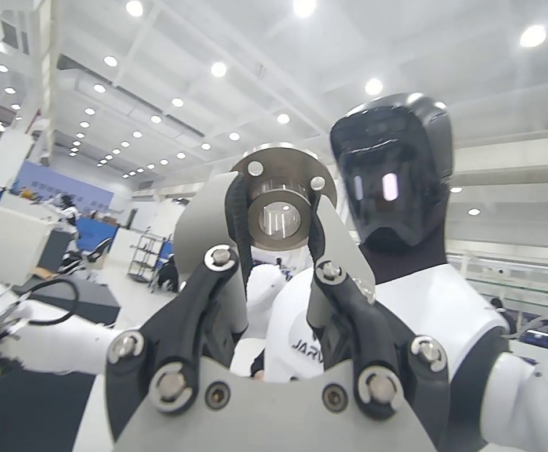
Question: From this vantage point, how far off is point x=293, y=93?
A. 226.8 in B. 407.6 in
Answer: A.

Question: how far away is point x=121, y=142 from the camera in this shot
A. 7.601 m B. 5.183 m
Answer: A.

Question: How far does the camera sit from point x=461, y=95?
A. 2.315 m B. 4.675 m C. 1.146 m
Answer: B.

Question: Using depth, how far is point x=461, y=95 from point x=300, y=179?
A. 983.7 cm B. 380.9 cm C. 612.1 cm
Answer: C.

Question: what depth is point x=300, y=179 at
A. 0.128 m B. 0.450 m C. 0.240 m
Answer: A.

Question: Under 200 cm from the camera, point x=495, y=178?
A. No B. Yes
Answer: A.

